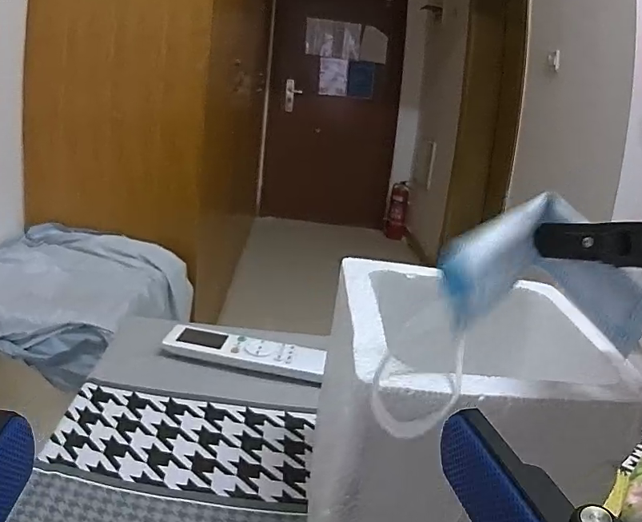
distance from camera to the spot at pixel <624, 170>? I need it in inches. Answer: roughly 51.4in
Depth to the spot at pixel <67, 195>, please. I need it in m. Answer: roughly 1.372m
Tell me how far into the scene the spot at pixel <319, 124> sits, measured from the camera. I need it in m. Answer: roughly 3.802m
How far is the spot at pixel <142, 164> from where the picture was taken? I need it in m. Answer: roughly 1.352m
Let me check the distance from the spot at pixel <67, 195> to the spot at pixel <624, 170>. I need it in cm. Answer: roughly 173.8cm
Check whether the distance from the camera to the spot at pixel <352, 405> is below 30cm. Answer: yes
